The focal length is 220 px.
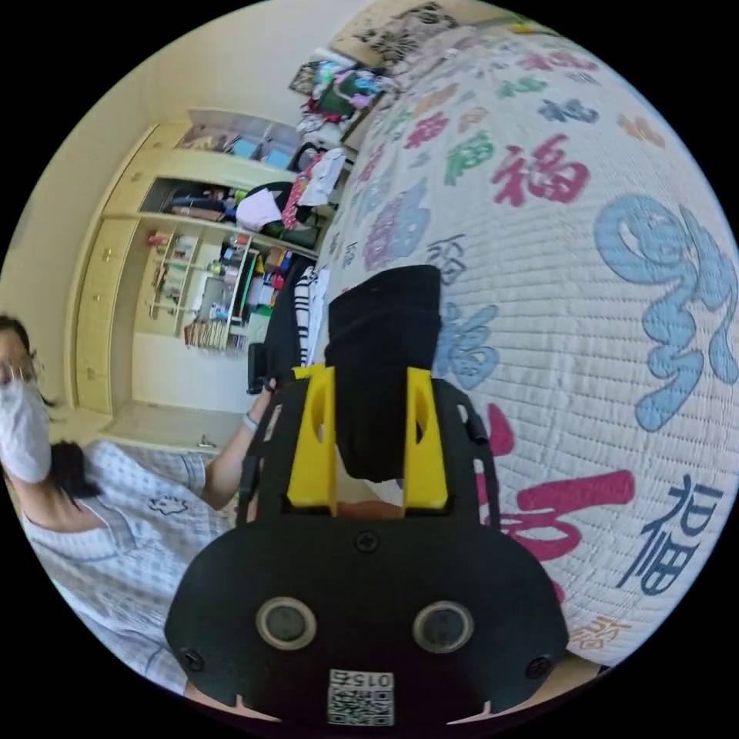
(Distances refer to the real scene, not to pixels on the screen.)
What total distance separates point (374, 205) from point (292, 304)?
0.35 meters

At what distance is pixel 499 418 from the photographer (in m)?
0.16

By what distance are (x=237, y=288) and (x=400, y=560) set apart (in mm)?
2436

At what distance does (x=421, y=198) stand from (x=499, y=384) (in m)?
0.31

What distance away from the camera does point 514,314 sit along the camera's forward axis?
155mm

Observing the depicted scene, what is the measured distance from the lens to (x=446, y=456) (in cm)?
7.2

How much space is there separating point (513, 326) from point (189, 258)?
118.22 inches

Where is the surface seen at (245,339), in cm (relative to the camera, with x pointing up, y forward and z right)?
(37.6, 208.9, -134.1)

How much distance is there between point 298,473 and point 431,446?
0.05 m

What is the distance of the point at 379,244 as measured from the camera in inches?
14.43

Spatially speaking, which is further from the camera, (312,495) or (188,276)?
(188,276)

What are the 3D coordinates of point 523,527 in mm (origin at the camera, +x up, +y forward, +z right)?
(-117, 118, 118)

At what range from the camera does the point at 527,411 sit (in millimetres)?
138

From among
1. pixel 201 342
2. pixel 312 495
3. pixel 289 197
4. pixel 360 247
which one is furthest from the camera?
pixel 201 342

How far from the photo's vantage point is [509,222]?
0.513 feet

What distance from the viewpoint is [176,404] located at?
2.12 metres

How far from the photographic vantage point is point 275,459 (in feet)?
0.23

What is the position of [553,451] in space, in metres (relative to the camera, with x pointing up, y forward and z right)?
(-0.054, 0.115, 0.129)

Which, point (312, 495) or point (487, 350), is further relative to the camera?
point (487, 350)

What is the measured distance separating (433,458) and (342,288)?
482 millimetres

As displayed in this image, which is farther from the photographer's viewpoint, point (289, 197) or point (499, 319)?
point (289, 197)

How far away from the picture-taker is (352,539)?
0.147 feet

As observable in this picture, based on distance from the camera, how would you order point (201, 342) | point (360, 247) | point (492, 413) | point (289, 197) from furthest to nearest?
point (201, 342)
point (289, 197)
point (360, 247)
point (492, 413)
